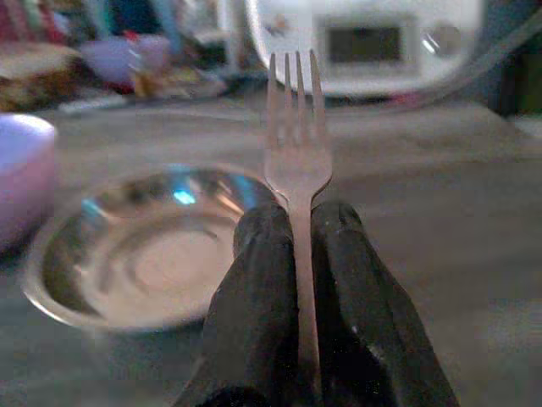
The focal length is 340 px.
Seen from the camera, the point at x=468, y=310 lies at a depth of 6.1 in.
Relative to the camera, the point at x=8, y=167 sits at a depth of 6.9 in.
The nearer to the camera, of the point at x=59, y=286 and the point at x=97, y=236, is the point at x=59, y=286.
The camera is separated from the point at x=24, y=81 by 17.4 in.
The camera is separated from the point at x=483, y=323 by 5.9 in.
